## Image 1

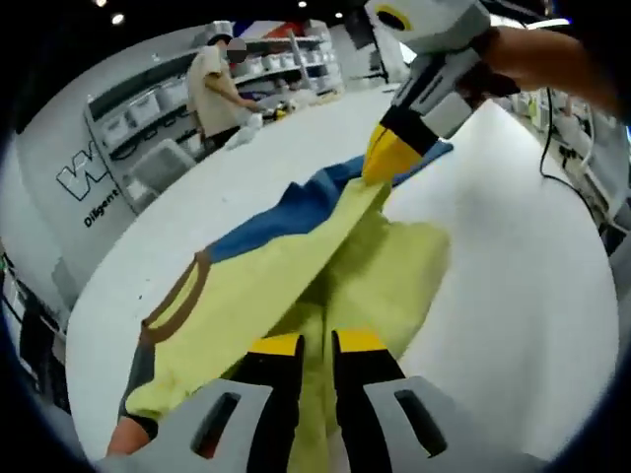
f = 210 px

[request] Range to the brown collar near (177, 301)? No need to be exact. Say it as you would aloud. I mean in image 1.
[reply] One hundred ninety-three millimetres.
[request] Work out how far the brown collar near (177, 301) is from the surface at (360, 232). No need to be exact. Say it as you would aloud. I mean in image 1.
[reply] Two hundred thirteen millimetres.
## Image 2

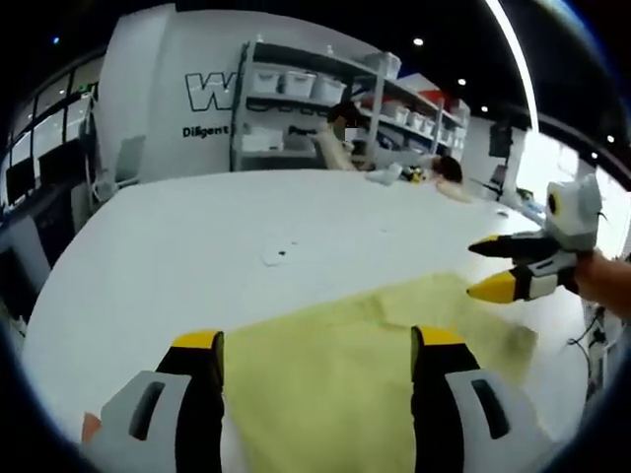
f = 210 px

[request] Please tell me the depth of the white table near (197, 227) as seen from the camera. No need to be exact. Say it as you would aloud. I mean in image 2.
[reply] Three hundred forty-five millimetres.
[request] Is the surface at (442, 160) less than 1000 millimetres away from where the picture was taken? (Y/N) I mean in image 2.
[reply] N.
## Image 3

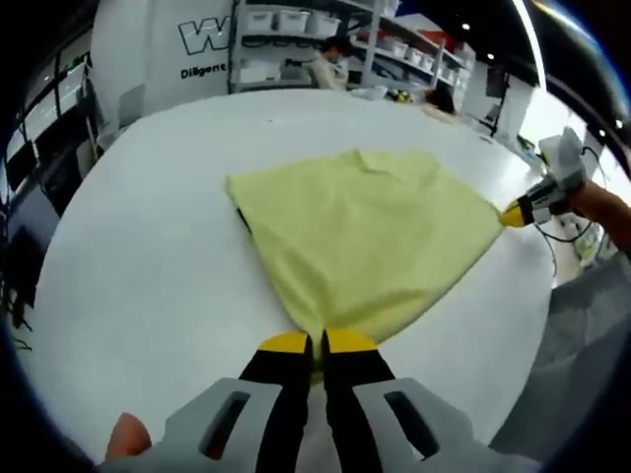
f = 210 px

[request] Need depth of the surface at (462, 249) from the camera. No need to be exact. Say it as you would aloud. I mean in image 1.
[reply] One hundred forty-six millimetres.
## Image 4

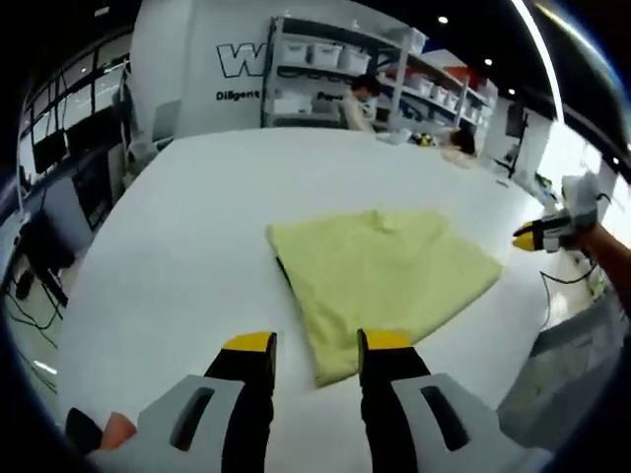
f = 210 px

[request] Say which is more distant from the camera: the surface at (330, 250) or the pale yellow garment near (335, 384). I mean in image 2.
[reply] The surface at (330, 250).
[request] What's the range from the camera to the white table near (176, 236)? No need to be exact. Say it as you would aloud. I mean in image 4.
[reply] Two hundred sixty-four millimetres.
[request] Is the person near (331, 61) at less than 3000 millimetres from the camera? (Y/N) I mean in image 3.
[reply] Y.
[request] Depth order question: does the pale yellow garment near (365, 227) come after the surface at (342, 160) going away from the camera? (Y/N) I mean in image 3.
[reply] N.
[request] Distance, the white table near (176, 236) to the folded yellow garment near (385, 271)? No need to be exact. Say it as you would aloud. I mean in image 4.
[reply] Three hundred four millimetres.
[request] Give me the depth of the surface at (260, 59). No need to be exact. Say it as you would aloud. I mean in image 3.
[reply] One thousand seven hundred fifty-nine millimetres.
